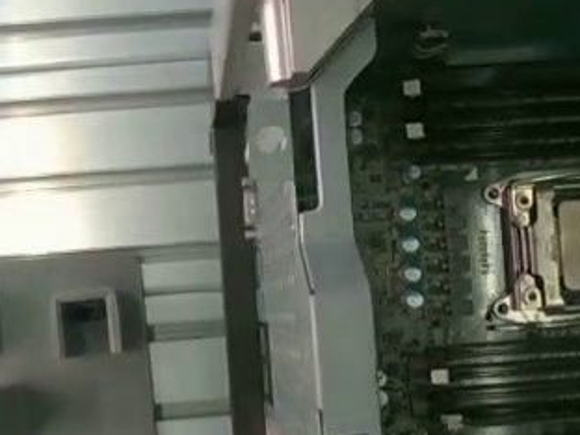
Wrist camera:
### Compare the spot at pixel (393, 15) with the spot at pixel (426, 283): which one is closer to the camera? Return JSON.
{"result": "spot at pixel (393, 15)"}

### Compare the spot at pixel (313, 197) with the spot at pixel (110, 238): which one is closer to the camera? Return JSON.
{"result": "spot at pixel (313, 197)"}

### Say the depth of the spot at pixel (218, 268). Report lengths in cm. No need to be exact. Return JSON.
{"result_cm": 37}

### What is the distance between the camera and the spot at pixel (49, 162) in cm? No need to be exact. Return JSON.
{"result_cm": 36}

### I'd like the distance from the camera to the spot at pixel (395, 274). Report lengths in cm. No need to be exact. Return JSON.
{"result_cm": 36}

### Distance of the spot at pixel (218, 268) relative to the spot at pixel (426, 283) in cm? No need to be exact. Return JSON.
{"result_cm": 10}

